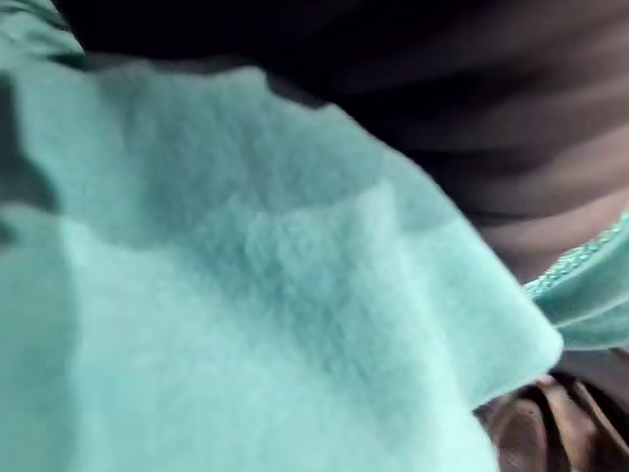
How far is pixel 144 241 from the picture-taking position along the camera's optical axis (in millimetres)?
69

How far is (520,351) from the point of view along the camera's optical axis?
7.6 cm

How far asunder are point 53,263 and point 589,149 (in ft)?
0.346

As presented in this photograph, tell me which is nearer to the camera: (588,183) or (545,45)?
(545,45)

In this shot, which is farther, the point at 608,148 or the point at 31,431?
the point at 608,148

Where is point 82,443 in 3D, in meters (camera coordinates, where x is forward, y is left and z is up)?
(0.080, 0.057, -0.051)

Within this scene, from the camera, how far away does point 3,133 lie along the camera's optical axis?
0.069m

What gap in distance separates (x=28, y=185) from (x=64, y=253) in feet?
0.053

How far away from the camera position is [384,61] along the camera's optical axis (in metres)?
0.063

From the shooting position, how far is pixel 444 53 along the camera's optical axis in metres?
0.059

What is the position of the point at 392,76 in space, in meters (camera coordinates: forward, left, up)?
(0.065, -0.014, 0.029)

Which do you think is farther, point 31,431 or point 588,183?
point 588,183

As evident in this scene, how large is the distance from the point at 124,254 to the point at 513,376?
8.8 cm

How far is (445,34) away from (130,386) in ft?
0.257

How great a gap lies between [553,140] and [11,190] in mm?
104

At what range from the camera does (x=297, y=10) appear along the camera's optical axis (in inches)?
2.51

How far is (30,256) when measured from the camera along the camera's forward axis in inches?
2.40

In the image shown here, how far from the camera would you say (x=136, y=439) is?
0.268ft

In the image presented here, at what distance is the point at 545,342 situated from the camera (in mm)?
77

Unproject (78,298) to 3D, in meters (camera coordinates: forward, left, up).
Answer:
(0.060, 0.042, -0.011)
